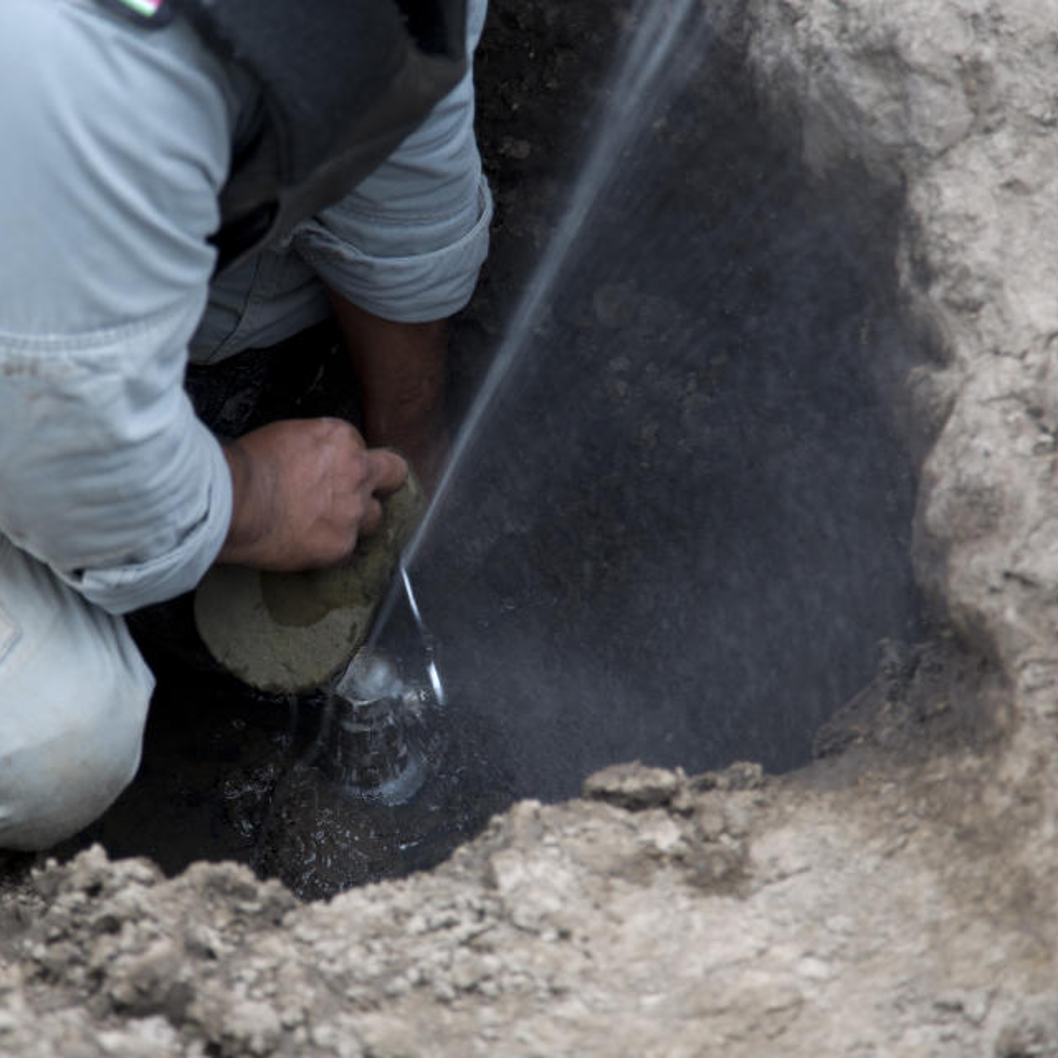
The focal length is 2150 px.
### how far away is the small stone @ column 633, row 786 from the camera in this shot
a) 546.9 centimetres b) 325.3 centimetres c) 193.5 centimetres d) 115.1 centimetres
d

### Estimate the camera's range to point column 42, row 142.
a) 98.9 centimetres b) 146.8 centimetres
a

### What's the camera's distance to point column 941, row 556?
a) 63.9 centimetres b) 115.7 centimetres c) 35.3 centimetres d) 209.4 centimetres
b

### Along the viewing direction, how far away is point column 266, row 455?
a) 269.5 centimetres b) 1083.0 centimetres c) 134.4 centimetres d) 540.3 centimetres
c

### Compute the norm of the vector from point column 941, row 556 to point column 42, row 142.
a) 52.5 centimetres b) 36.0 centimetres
a

